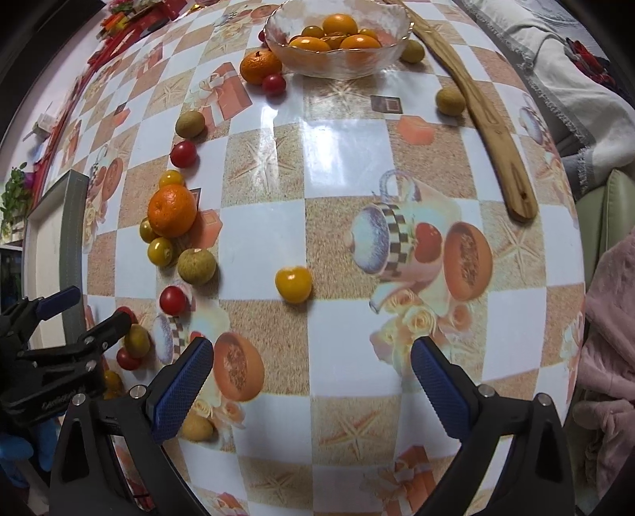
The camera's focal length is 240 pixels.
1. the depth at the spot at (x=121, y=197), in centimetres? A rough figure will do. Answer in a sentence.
The photo places the spot at (x=121, y=197) at a depth of 19 centimetres.
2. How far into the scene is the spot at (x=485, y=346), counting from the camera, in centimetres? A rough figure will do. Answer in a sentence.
The distance between the lens and the spot at (x=485, y=346) is 13 centimetres.
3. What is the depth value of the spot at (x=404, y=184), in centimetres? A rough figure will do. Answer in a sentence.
The spot at (x=404, y=184) lies at roughly 15 centimetres from the camera.
